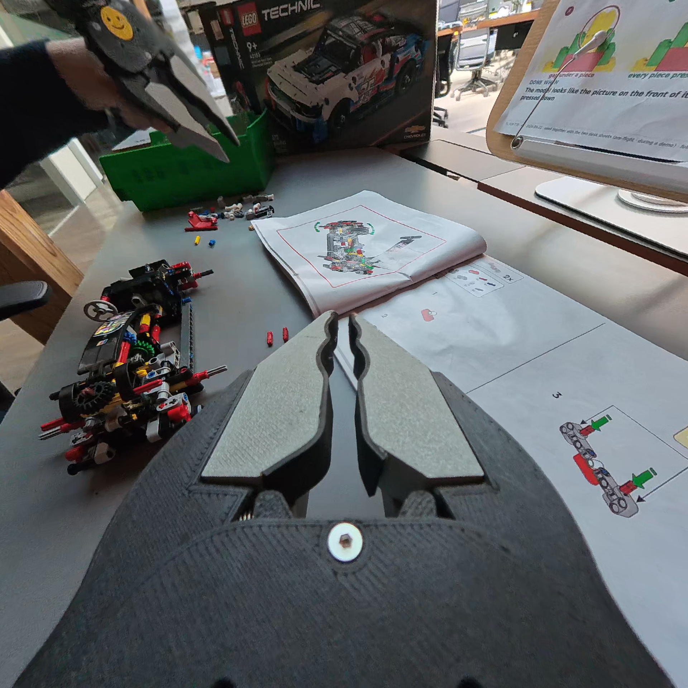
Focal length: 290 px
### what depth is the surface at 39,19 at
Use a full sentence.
Relative to the camera, the surface at 39,19 sits at a depth of 404.1 cm.

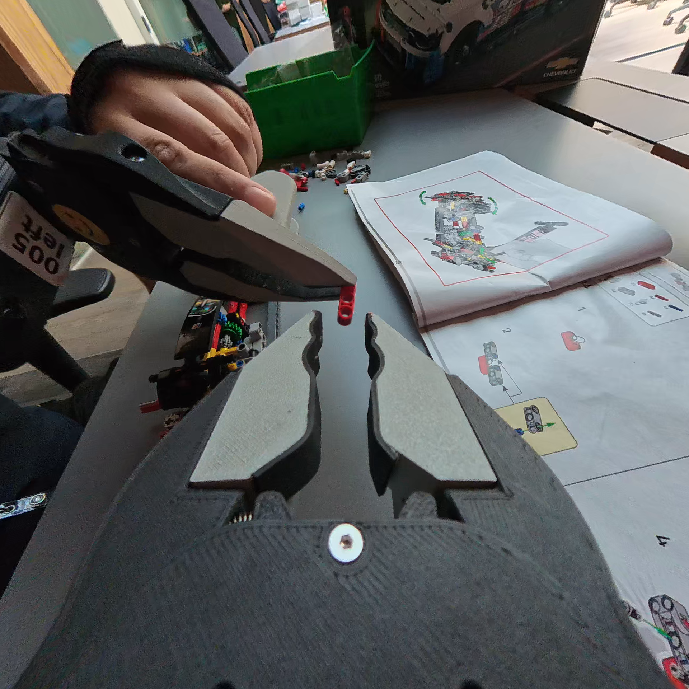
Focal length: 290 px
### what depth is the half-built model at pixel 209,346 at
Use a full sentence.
Relative to the camera, the half-built model at pixel 209,346 sits at a depth of 18.2 cm.

